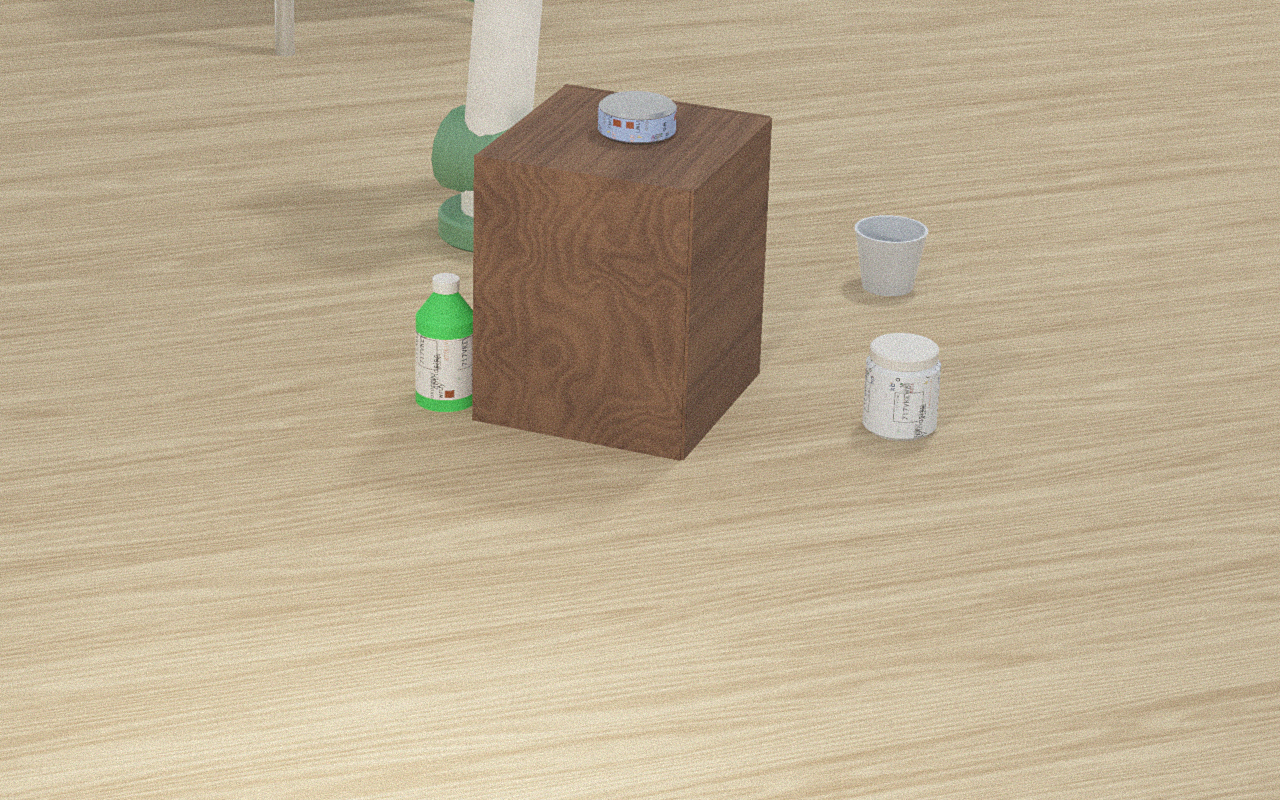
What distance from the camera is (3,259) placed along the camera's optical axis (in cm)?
386.0

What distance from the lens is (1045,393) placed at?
3588 millimetres

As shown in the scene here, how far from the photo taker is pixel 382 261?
3889 mm

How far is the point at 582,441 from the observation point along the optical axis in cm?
343.7

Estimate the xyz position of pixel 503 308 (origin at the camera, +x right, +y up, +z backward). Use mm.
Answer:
(-149, 100, -3408)

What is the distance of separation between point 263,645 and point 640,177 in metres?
0.663

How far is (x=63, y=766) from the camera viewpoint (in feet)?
9.189

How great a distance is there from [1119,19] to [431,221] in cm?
136.8

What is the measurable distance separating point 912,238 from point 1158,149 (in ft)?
2.051

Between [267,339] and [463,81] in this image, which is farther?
[463,81]

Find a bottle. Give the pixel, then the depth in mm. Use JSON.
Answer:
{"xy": [444, 348], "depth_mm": 3463}

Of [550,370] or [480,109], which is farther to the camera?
[480,109]

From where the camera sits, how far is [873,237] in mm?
3870

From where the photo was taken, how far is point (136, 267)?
3849 mm

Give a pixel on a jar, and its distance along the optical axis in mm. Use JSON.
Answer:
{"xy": [901, 387], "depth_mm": 3428}

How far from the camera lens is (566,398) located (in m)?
3.423

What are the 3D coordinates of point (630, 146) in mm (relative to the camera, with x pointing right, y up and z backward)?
(-10, 274, -3387)

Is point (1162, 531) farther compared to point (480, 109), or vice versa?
point (480, 109)

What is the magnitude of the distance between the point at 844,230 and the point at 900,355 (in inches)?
24.49
